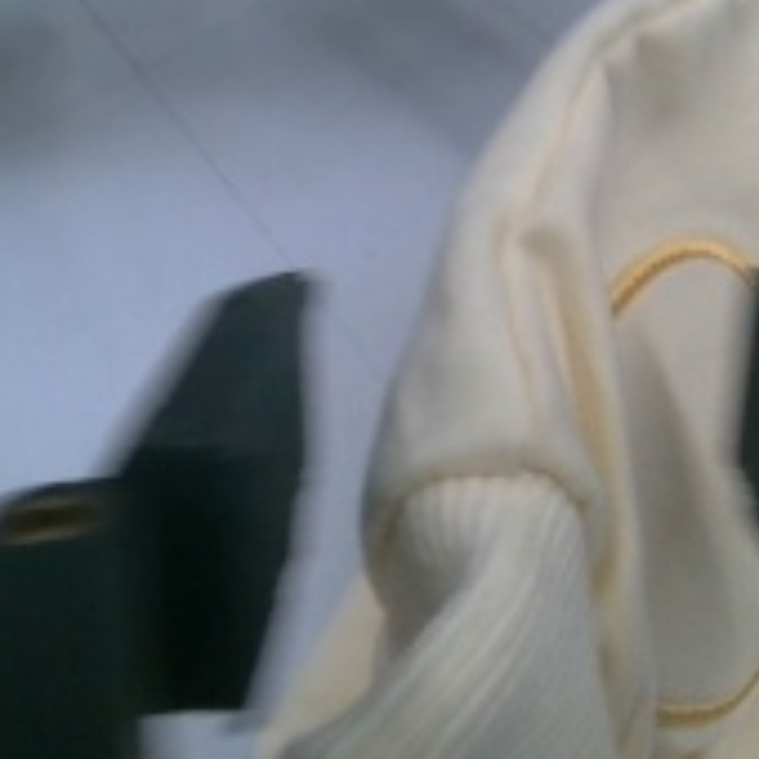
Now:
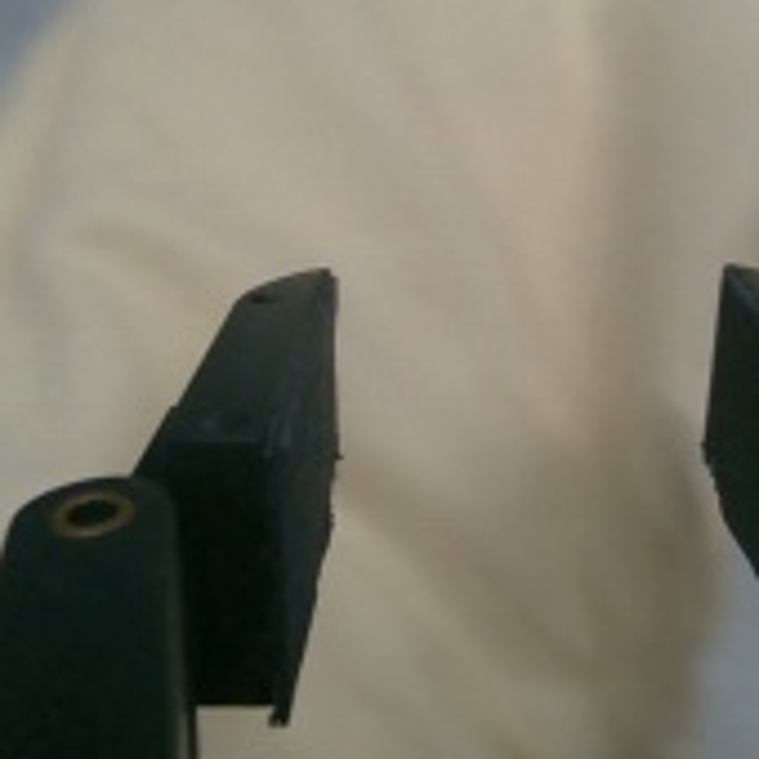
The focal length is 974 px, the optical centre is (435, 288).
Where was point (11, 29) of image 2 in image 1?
[470, 143]
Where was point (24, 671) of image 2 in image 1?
on the gripper
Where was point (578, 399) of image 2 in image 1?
out of view
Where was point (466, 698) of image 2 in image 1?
out of view
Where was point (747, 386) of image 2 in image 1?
on the gripper
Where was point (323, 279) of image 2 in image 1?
on the gripper
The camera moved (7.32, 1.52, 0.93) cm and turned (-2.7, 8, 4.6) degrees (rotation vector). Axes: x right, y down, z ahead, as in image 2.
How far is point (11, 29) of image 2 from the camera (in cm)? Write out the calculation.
In image 1: (470, 143)
Lens distortion: small
Corrected for the turn = (470, 143) rotated by (2.7, -8, -4.6) degrees = (320, 98)
Shift in x = 320 - 11 = 309 px
Pixels from centre = 320 - 435 = -115 px
Depth = (focal length · move right - pixels from centre · move ahead) / shift = (974 · 7.32 - (-115) · 0.93) / 309 = (7129.68 - (-106.95)) / 309 = 7236.63 / 309 = 23.4 cm
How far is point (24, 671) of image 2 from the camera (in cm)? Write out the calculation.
In image 1: it moves with the camera, so can't triangulate
Depth ≈ 5.4 cm
